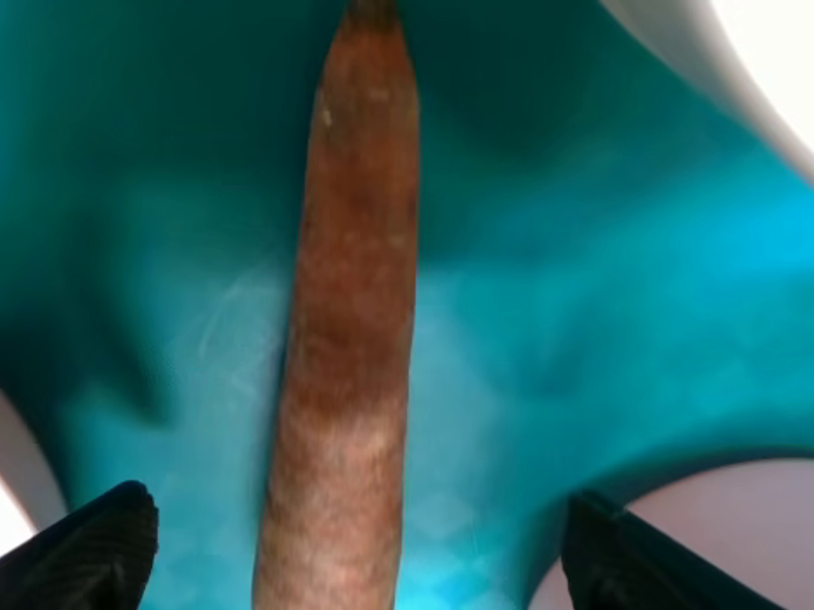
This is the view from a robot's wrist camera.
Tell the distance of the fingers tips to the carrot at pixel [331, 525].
0.006 meters in a straight line.

